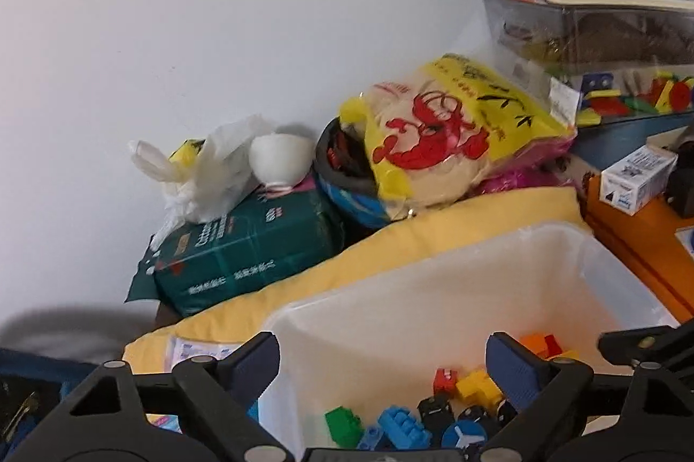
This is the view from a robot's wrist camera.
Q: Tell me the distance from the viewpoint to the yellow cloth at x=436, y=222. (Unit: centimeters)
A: The estimated depth of the yellow cloth at x=436, y=222 from the camera is 45.7 centimeters.
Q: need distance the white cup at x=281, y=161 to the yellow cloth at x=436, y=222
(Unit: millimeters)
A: The distance of the white cup at x=281, y=161 from the yellow cloth at x=436, y=222 is about 227 millimeters.
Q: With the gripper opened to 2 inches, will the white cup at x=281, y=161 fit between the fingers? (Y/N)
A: N
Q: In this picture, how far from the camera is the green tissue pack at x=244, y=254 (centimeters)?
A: Seen from the camera, the green tissue pack at x=244, y=254 lies at a depth of 49.4 centimeters.
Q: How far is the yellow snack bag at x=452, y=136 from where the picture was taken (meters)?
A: Measured from the camera, the yellow snack bag at x=452, y=136 is 0.420 meters away.
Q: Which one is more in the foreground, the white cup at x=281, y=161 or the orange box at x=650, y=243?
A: Of the white cup at x=281, y=161 and the orange box at x=650, y=243, the shallower in depth is the orange box.
